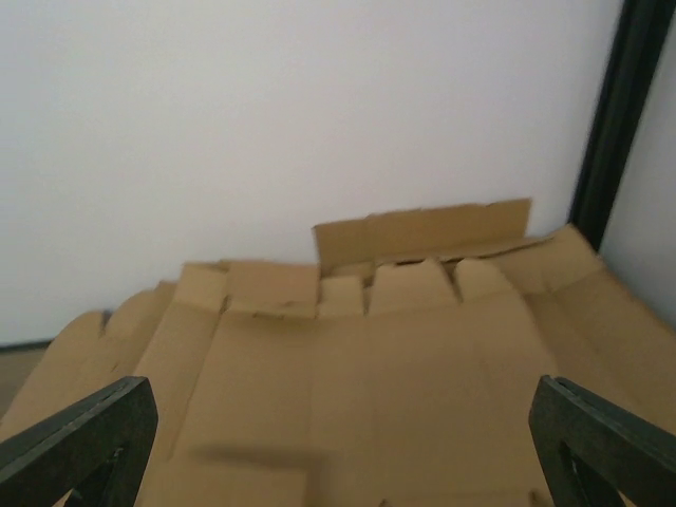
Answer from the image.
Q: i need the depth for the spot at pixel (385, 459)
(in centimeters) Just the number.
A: 27.3
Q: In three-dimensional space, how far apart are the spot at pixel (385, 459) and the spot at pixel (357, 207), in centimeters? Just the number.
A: 24.3
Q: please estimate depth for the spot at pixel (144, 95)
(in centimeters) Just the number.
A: 35.1
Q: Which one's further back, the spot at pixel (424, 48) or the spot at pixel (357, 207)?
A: spot at pixel (357, 207)
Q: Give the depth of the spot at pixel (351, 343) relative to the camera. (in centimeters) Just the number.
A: 36.6
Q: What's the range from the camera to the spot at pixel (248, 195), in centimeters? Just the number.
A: 41.2
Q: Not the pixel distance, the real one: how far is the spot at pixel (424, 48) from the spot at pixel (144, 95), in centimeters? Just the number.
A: 24.3
